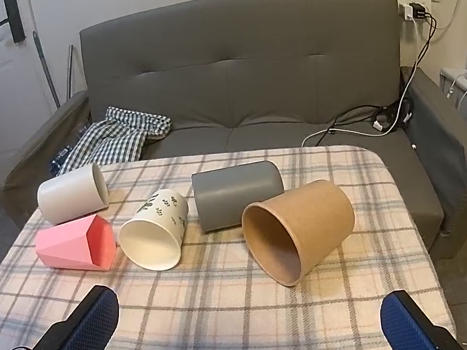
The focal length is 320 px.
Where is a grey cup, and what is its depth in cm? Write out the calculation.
Position in the image: (236, 194)
Edge pixels: (195, 203), (283, 188)
Span in pixels = sqrt((283 - 195)^2 + (203 - 188)^2) = 89 px
Physical span ≈ 10.2 cm
Distance from the camera = focal length * physical span / span in pixels = 320 * 10.2 / 89 = 36.7 cm
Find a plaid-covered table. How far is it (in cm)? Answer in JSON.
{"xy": [230, 336], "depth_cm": 27.6}
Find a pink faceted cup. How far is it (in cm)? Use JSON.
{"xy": [77, 242], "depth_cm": 31.8}
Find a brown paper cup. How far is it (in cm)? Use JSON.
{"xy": [298, 231], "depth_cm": 27.2}
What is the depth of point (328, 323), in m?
0.275
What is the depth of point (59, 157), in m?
0.942
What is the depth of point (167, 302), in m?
0.312
